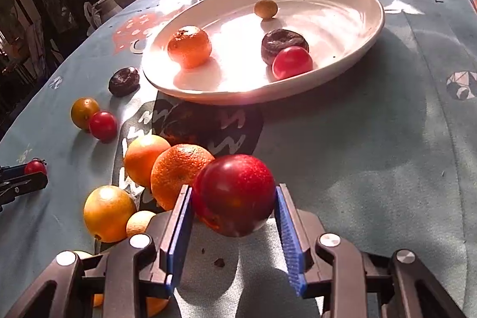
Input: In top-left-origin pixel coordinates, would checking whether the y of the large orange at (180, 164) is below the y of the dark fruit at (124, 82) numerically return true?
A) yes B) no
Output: B) no
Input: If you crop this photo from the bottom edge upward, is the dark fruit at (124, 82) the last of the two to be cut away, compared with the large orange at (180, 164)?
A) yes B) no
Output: A) yes
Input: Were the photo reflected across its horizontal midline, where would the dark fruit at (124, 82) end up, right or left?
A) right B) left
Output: B) left
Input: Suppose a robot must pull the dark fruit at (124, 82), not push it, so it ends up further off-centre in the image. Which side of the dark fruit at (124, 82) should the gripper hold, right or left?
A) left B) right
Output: A) left
